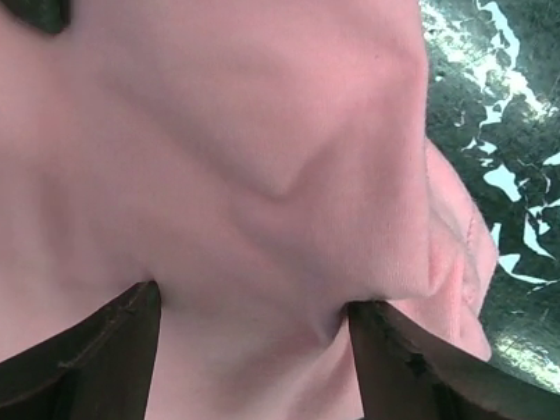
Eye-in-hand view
**Question:** So which is further, point (281, 295) or point (534, 292)?
**Answer:** Point (534, 292) sits farther back.

**Question:** How far is point (175, 355) from me, looking through this camera?
**Answer:** 16.3 centimeters from the camera.

**Question:** How far is point (310, 288) from where the picture was taken?
**Answer:** Maybe 14.6 centimeters.

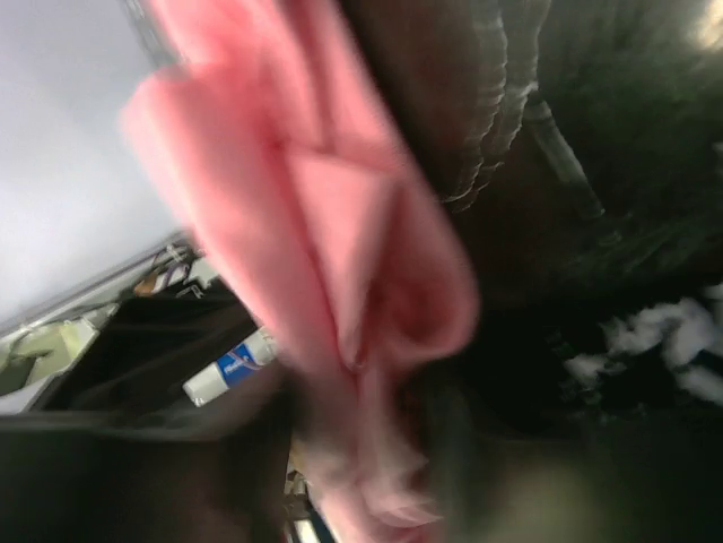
**Question:** So which is further, point (471, 163) or point (223, 479)?
**Answer:** Point (471, 163) sits farther back.

**Question:** How far is point (552, 195) from me, looking through this camera?
**Answer:** 6.4 centimeters from the camera.

**Question:** How far is point (27, 375) from where the picture was taken?
**Answer:** Maybe 77.2 centimeters.

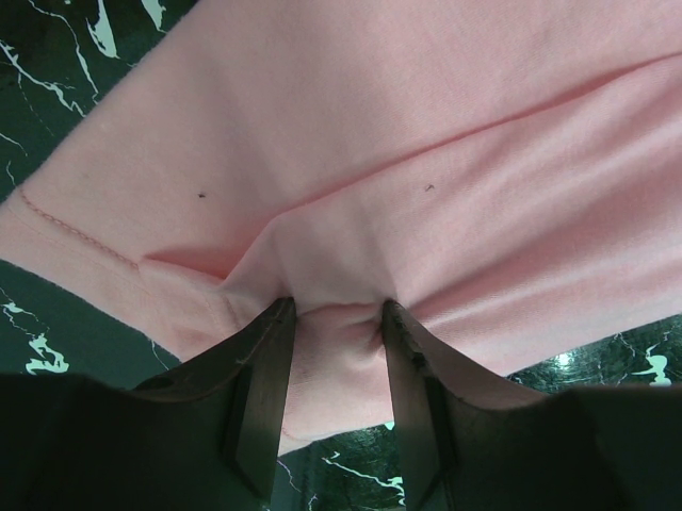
**Question:** How far is point (39, 344) from me, looking through this camera?
**Answer:** 16.9 centimeters from the camera.

**Question:** How far is point (544, 152) from where the picture was taken?
**Answer:** Maybe 11.2 centimeters.

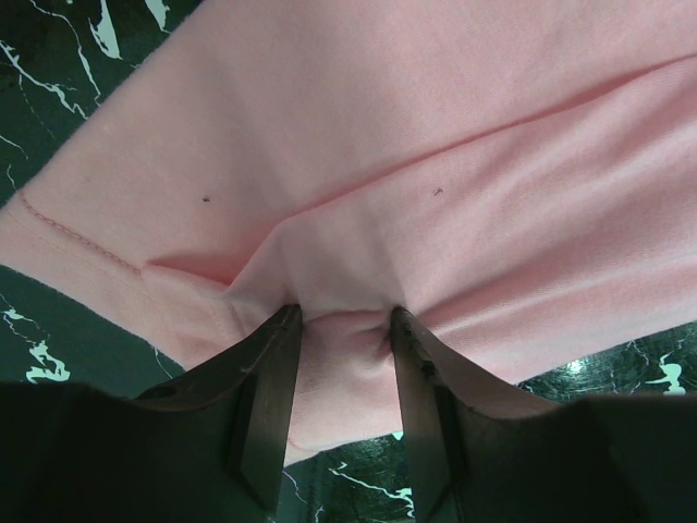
**Question:** How far is point (268, 93) from me, looking through this camera?
**Answer:** 10.7 centimeters from the camera.

**Question:** How far is point (598, 75) from where the picture was taken?
**Answer:** Maybe 10.3 centimeters.

